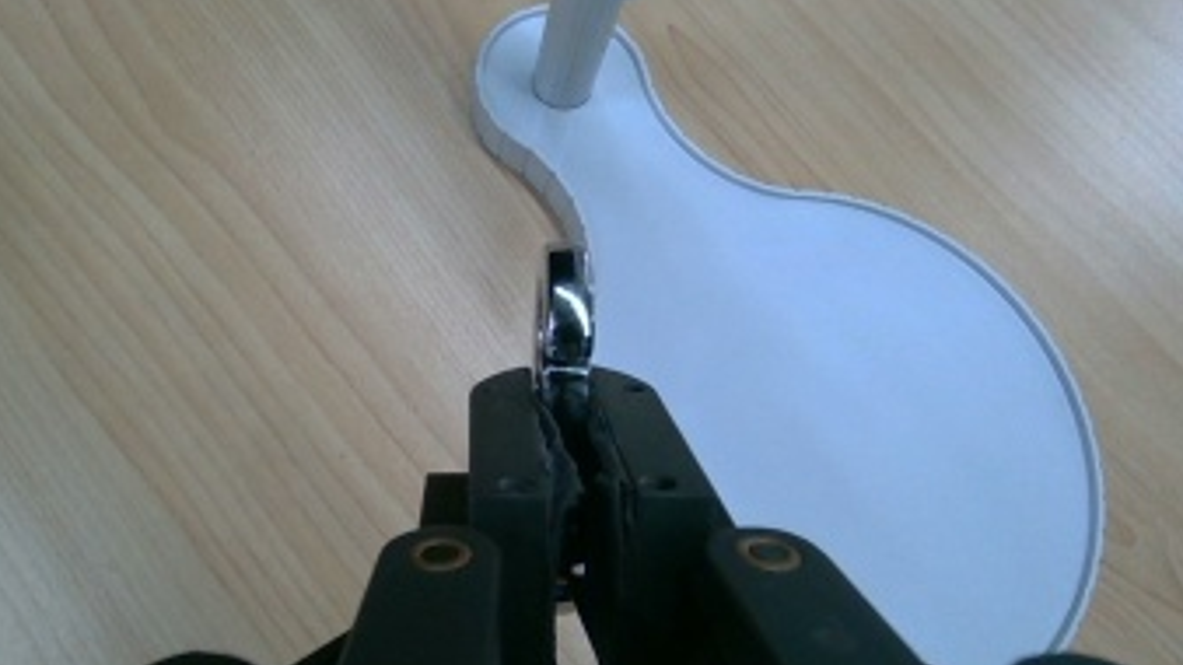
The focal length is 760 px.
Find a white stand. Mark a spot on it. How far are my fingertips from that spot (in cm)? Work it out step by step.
Where the fingertips would meet: pixel (551, 446), depth: about 11.2 cm
White stand: pixel (852, 362), depth: about 23.6 cm
Forward = object depth - fingertip depth = 23.6 - 11.2 = 12.4 cm
Right of the fingertips: about 10.4 cm
Down from the fingertips: about -1.7 cm
Total distance = sqrt(forward^2 + right^2 + down^2) = sqrt(12.4^2 + 10.4^2 + (-1.7)^2) = 16.3 cm
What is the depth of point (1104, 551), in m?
0.240
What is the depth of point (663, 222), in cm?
24.3
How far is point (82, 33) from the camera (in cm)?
25.6
